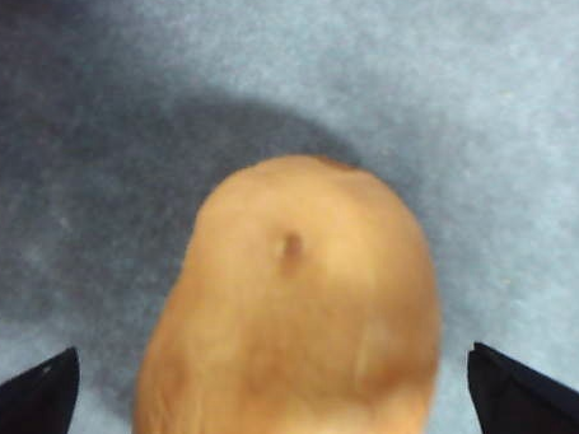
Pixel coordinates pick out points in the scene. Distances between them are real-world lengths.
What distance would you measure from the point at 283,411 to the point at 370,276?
0.028 meters

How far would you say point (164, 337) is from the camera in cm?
10.5

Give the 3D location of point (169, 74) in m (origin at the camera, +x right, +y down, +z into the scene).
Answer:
(-0.028, -0.034, 0.139)

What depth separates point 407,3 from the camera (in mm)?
138

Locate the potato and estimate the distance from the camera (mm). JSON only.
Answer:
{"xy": [292, 350], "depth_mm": 97}

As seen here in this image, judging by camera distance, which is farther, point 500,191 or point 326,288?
point 500,191

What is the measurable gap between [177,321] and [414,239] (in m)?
0.048

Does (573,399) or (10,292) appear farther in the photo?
(10,292)

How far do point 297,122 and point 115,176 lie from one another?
0.047 metres

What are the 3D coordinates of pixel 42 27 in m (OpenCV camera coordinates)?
(-0.057, -0.044, 0.136)

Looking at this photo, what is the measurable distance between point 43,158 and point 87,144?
0.011m

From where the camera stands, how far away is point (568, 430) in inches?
3.75

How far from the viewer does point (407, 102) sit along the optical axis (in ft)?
0.466

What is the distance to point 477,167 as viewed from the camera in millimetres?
145

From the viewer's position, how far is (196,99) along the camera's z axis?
5.51 inches

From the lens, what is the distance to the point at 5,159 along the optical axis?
14.1 centimetres

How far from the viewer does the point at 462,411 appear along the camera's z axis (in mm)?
156

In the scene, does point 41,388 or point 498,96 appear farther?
point 498,96
